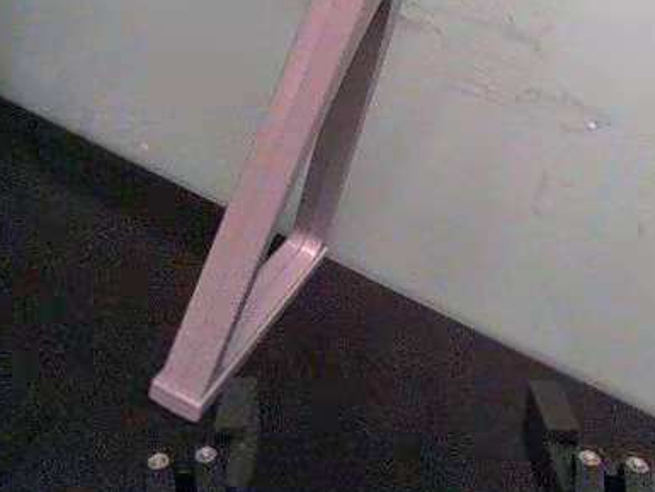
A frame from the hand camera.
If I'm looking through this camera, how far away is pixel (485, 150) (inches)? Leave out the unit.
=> 16
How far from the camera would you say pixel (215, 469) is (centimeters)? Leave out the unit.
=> 14
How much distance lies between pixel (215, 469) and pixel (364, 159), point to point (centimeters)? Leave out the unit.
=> 30
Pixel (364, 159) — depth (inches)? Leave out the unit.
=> 16
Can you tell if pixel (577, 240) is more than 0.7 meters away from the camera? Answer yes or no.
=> no
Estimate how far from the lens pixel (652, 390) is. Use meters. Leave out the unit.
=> 0.42
